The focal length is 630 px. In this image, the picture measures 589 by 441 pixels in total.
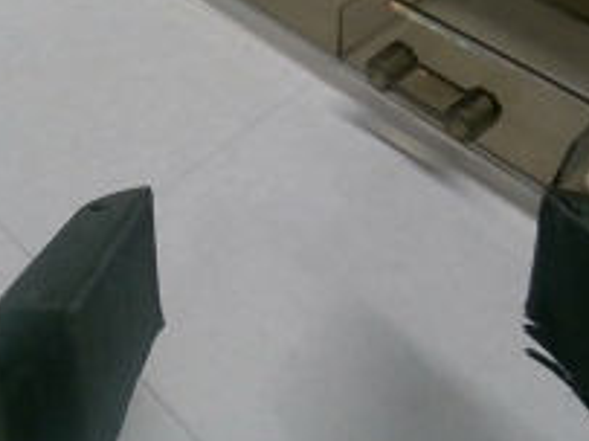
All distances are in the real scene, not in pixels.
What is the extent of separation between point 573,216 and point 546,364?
0.189 ft

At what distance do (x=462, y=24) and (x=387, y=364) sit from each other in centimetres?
11.5

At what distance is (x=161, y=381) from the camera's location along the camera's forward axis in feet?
0.424

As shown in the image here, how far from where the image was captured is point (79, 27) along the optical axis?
0.196 metres

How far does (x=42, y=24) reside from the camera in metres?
0.197

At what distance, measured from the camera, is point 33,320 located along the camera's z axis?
0.065 meters

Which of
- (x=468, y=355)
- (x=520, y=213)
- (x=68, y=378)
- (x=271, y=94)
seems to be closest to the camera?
(x=68, y=378)

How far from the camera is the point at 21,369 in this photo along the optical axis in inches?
2.62

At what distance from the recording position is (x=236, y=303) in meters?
0.139

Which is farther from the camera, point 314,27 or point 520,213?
point 314,27

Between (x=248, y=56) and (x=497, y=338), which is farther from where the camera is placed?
(x=248, y=56)

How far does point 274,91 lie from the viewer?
177mm

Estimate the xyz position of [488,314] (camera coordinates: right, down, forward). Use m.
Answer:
(0.042, 0.020, 0.137)

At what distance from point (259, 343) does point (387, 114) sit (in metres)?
0.074

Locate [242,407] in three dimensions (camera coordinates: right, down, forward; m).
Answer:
(-0.010, 0.037, 0.126)

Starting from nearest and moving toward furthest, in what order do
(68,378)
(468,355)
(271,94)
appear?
(68,378) → (468,355) → (271,94)

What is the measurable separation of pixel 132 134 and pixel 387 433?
10.0 centimetres

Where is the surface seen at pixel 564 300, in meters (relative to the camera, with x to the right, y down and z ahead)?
(0.036, 0.011, 0.084)

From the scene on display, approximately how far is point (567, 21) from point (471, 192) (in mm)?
78

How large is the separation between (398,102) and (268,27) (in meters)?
0.054

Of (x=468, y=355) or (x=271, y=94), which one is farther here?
(x=271, y=94)

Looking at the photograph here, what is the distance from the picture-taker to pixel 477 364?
0.130 meters

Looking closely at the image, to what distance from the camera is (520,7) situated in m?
0.197
